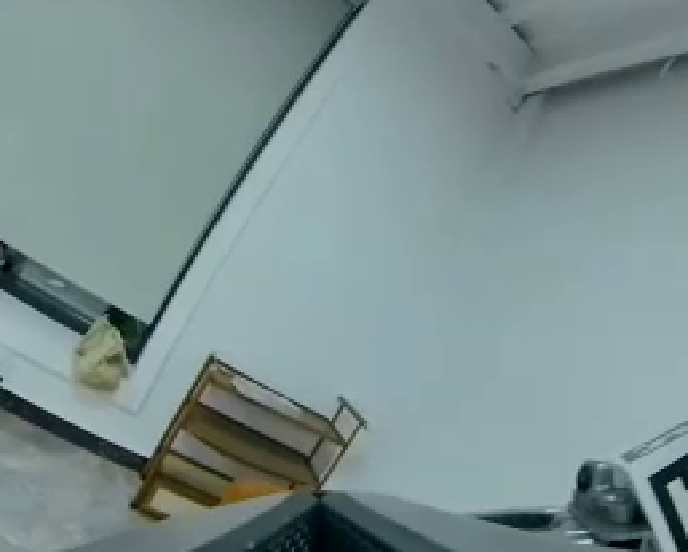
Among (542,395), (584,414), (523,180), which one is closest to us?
(584,414)

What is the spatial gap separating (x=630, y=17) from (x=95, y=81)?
238.3cm

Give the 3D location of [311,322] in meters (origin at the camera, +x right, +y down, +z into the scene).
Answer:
(-0.147, 0.215, 1.839)

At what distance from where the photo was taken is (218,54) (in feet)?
5.503

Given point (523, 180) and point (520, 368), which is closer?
point (520, 368)

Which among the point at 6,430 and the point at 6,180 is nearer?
the point at 6,430

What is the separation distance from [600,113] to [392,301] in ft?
4.425

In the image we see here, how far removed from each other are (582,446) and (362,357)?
109.0 cm

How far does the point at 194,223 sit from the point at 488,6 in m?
1.877

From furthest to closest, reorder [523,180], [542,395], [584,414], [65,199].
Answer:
[523,180]
[65,199]
[542,395]
[584,414]

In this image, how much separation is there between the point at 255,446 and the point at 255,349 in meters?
0.425

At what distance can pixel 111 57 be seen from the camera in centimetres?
151.8

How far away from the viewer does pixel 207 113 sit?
1696 mm

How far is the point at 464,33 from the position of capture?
1.924m

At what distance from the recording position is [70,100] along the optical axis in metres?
1.485

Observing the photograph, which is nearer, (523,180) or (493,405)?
(493,405)

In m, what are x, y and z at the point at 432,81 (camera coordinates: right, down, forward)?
(0.448, -0.980, 1.925)

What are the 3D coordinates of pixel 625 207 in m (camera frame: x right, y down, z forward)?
(1.051, -0.260, 1.351)

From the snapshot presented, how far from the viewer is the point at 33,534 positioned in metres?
0.955

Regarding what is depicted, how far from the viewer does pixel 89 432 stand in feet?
5.033

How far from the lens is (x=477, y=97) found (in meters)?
2.031

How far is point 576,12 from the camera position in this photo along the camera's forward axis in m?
1.613

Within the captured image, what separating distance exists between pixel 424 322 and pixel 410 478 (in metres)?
0.747
